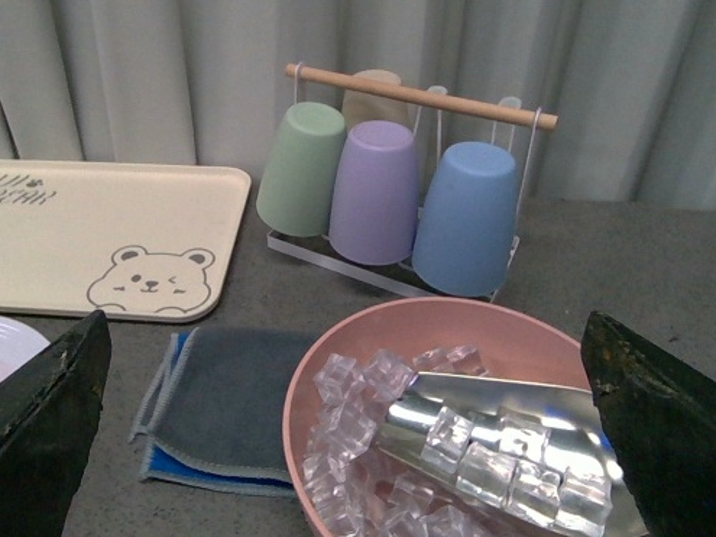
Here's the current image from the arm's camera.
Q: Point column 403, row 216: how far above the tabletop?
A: It's 3.9 inches up.
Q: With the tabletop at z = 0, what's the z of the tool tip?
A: The drop is 11.2 inches.
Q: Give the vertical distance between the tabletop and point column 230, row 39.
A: It's 7.1 inches up.
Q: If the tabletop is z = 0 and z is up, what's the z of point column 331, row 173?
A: Its height is 4.7 inches.
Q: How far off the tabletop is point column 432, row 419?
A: It's 3.3 inches up.
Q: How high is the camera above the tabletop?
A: It's 13.9 inches up.
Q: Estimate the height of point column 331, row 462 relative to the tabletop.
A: It's 2.7 inches up.
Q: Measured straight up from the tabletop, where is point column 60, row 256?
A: It's 0.0 inches up.
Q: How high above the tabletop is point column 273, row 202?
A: Its height is 3.2 inches.
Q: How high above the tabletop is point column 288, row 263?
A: Its height is 0.0 inches.
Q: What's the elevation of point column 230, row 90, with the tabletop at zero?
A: Its height is 4.7 inches.
